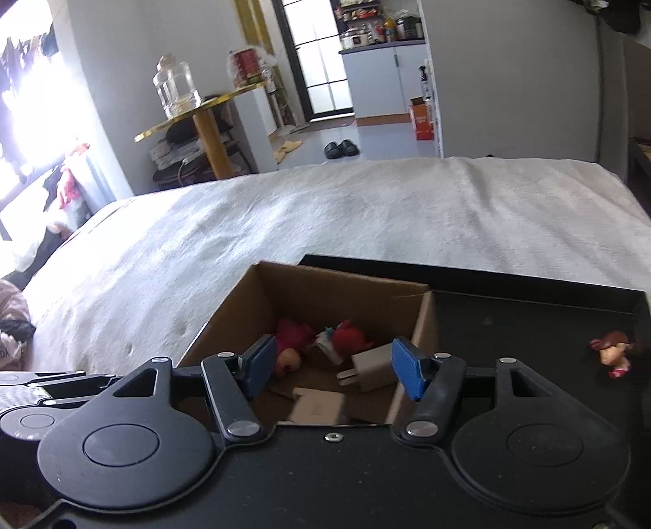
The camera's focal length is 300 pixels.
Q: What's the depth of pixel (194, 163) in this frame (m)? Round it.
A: 1.4 m
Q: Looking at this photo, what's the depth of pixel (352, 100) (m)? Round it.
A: 2.5 m
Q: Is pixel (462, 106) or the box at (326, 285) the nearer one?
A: the box at (326, 285)
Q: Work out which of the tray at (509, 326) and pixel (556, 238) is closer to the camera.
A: the tray at (509, 326)
